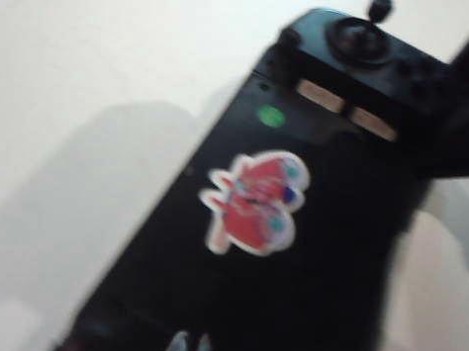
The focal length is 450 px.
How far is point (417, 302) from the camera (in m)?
0.190
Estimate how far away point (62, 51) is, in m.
0.190
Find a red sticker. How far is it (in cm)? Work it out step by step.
Location: (256, 202)
Edges: (204, 203), (303, 203)
Span in the image = 303 - 204 = 99 px
Physical span ~ 3.5 cm
Depth = focal length * physical span / span in the image = 450 * 3.5 / 99 = 15.9 cm
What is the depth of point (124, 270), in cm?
12.9
